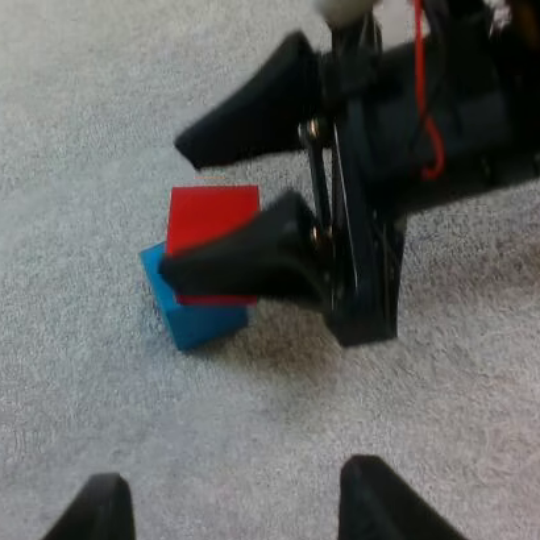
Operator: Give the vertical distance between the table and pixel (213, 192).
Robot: 6.9cm
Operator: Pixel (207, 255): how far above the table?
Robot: 8.9cm
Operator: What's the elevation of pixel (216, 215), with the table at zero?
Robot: 7.0cm
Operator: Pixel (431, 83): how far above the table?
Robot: 13.2cm
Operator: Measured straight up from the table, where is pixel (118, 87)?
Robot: 0.0cm
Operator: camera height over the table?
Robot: 33.4cm
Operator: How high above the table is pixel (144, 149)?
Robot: 0.0cm
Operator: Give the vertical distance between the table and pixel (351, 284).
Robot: 9.9cm
